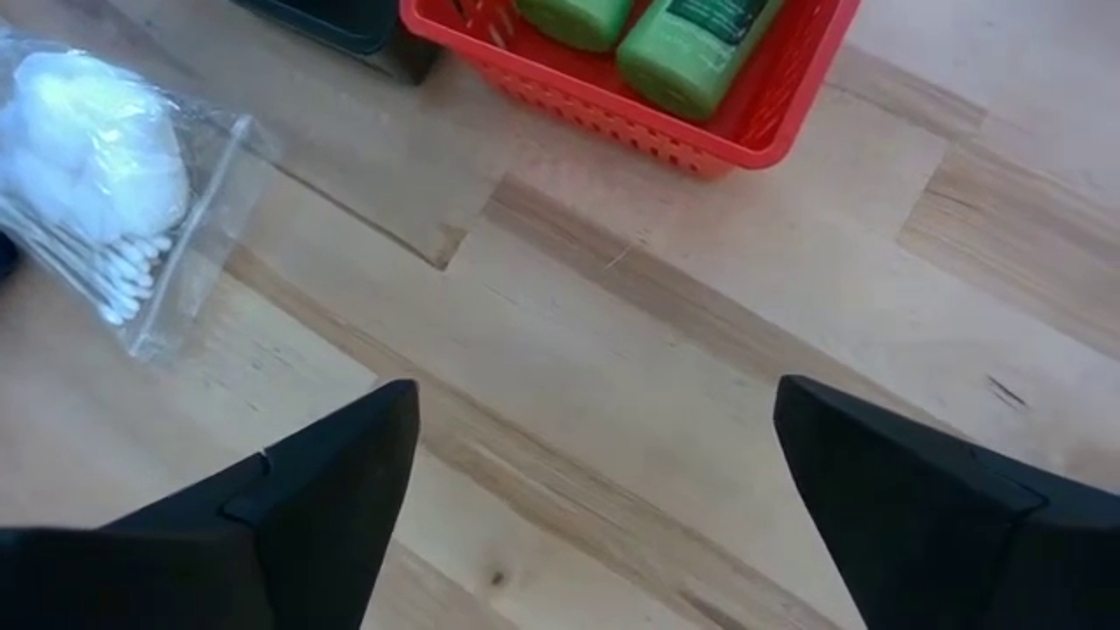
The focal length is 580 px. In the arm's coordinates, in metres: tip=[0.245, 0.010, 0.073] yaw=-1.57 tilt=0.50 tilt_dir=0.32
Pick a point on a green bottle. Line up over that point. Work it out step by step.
Green bottle: at (690, 42)
Spot straight below the gripper: (630, 398)
Gap right in the image ≈ 0.021 m
Gap up in the image ≈ 0.110 m
Image right, in the arm's axes = (cos(yaw), sin(yaw)) = (cos(-1.57), sin(-1.57)) = (0.001, -1.000)
Image up, in the arm's axes = (-sin(yaw), cos(yaw)) = (1.000, 0.001)
Move = gap right * image right + gap up * image up = 0.021 * (0.001, -1.000) + 0.110 * (1.000, 0.001) = (0.110, -0.021) m
New position = tip + move = (0.245, 0.010) + (0.110, -0.021) = (0.355, -0.011) m
Distance to move = sqrt(0.110^2 + (-0.021)^2) = 0.112 m
Lined up before moving (within 0.02 m)? 0.112 >= 0.02, so no
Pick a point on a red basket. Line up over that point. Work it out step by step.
Red basket: at (566, 79)
Spot straight below the gripper: (630, 398)
Gap right in the image ≈ -0.014 m
Gap up in the image ≈ 0.084 m
Image right, in the arm's axes = (cos(yaw), sin(yaw)) = (cos(-1.57), sin(-1.57)) = (0.001, -1.000)
Image up, in the arm's axes = (-sin(yaw), cos(yaw)) = (1.000, 0.001)
Move = gap right * image right + gap up * image up = -0.014 * (0.001, -1.000) + 0.084 * (1.000, 0.001) = (0.084, 0.014) m
New position = tip + move = (0.245, 0.010) + (0.084, 0.014) = (0.329, 0.024) m
Distance to move = sqrt(0.084^2 + 0.014^2) = 0.085 m
Lined up before moving (within 0.02 m)? 0.085 >= 0.02, so no
